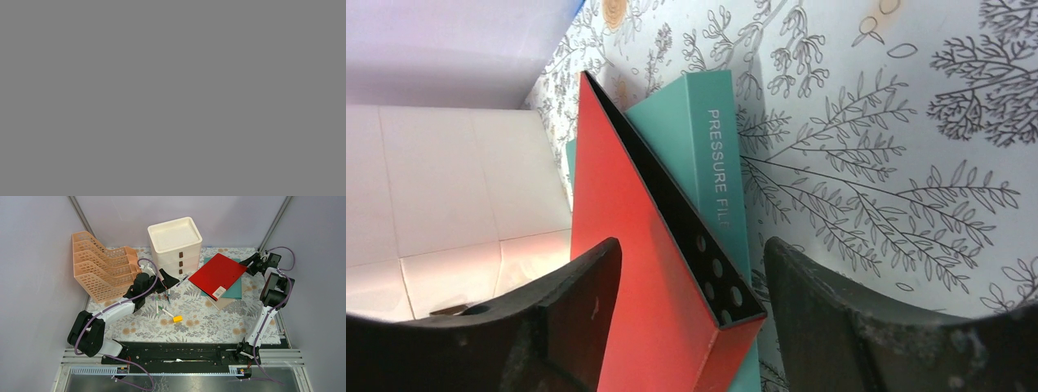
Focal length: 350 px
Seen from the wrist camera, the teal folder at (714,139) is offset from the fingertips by 1 cm right.
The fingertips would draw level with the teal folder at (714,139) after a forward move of 4 cm.
